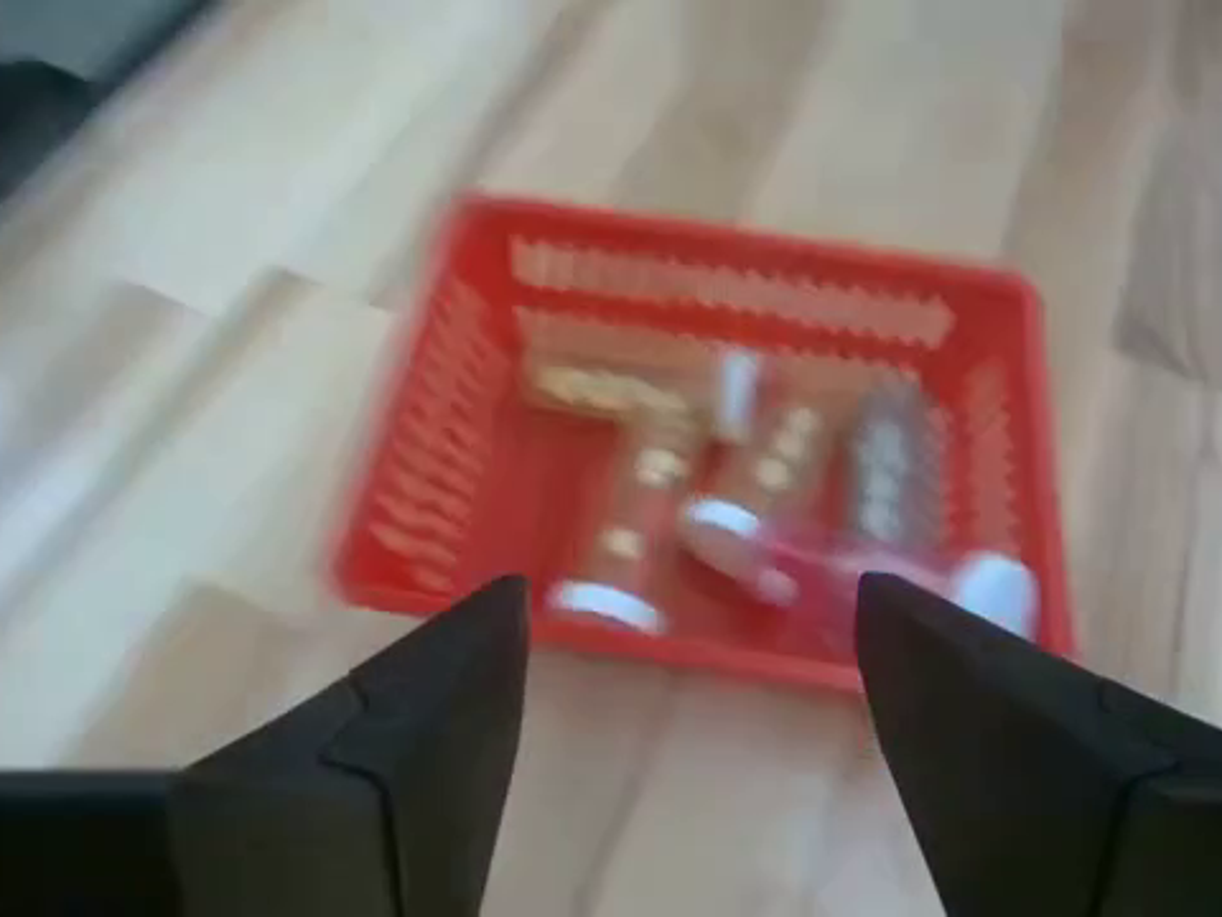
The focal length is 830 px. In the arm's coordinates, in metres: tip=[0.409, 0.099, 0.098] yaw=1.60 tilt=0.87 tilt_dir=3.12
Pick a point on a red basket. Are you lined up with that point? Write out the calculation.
Red basket: pixel (487, 469)
Where the gripper would land if lowered straight down: (632, 757)
Offset right in the image ≈ -0.042 m
Offset up in the image ≈ 0.080 m
Image right, in the arm's axes = (cos(yaw), sin(yaw)) = (cos(1.60), sin(1.60)) = (-0.029, 1.000)
Image up, in the arm's axes = (-sin(yaw), cos(yaw)) = (-1.000, -0.029)
Move = offset right × image right + offset up × image up = -0.042 × (-0.029, 1.000) + 0.080 × (-1.000, -0.029) = (-0.079, -0.044) m
New position = tip + move = (0.409, 0.099) + (-0.079, -0.044) = (0.330, 0.055) m
Distance to move = √((-0.079)² + (-0.044)²) = 0.090 m
Lined up (within 0.02 m)? 0.090 ≥ 0.02, so no
